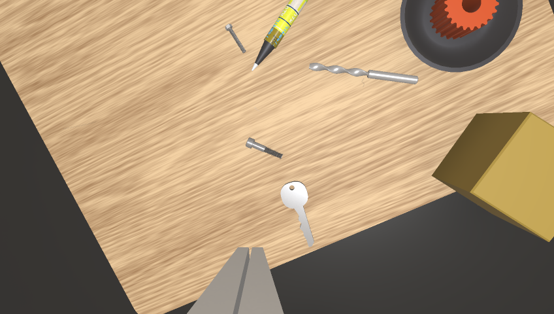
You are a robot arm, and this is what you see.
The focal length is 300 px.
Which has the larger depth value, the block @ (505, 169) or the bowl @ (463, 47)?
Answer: the bowl
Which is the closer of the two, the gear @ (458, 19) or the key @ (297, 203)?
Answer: the gear
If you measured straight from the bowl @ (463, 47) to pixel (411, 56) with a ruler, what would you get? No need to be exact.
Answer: 3 cm
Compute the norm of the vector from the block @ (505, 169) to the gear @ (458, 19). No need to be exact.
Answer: 10 cm
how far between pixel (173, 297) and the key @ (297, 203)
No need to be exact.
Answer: 14 cm
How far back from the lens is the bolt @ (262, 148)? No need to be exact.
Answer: 23 cm
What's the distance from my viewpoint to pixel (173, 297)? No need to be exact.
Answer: 26 cm
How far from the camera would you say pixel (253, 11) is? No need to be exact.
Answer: 23 cm
